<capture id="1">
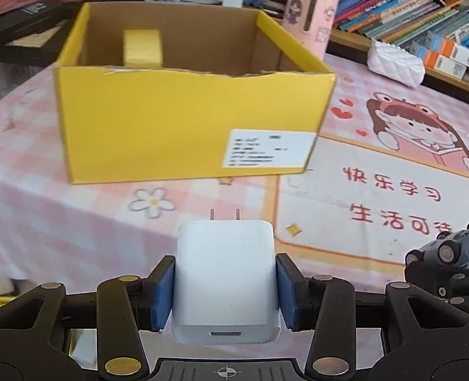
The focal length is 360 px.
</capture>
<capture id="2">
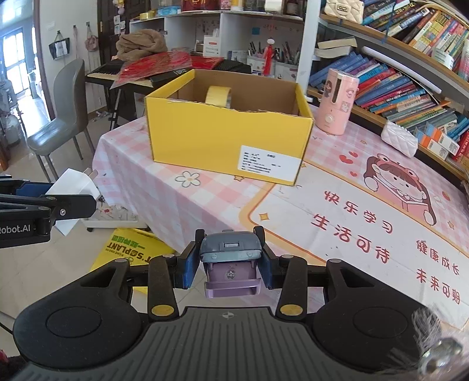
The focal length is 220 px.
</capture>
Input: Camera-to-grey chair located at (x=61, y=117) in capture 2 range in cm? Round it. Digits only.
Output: 118
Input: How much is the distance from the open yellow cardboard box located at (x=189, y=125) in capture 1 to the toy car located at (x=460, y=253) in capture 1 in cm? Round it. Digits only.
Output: 22
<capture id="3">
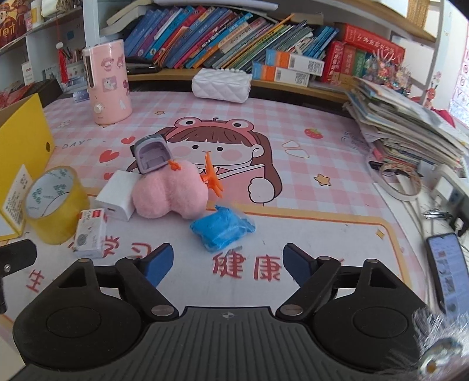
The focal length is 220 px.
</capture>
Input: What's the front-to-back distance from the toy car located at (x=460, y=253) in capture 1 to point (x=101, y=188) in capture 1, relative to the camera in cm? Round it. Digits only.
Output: 13
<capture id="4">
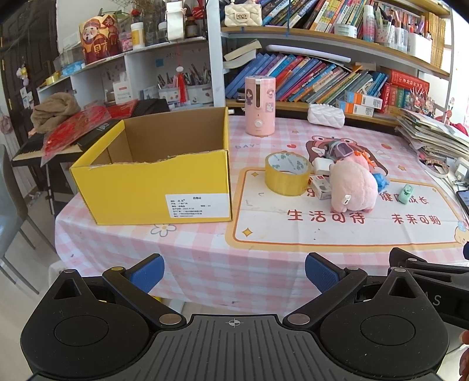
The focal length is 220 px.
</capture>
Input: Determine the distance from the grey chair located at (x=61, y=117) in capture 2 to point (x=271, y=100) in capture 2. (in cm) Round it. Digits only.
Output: 153
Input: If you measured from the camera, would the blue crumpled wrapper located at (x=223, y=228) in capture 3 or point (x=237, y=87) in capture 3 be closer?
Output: blue crumpled wrapper located at (x=223, y=228) in capture 3
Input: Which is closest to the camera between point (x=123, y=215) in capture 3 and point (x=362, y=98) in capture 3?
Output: point (x=123, y=215) in capture 3
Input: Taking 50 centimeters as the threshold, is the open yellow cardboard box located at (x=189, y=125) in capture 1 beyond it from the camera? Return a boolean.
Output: false
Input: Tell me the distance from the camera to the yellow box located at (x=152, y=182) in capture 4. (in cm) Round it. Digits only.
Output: 27
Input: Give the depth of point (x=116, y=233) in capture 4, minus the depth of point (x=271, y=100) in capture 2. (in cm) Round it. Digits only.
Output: -13
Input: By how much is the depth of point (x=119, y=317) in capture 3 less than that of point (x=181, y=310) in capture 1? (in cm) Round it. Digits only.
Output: 7
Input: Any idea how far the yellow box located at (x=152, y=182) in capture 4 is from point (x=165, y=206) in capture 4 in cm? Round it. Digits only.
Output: 4
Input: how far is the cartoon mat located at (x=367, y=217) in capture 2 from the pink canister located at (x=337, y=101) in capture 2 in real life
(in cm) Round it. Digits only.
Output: 30
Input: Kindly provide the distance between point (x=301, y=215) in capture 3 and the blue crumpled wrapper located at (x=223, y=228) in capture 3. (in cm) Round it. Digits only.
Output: 10
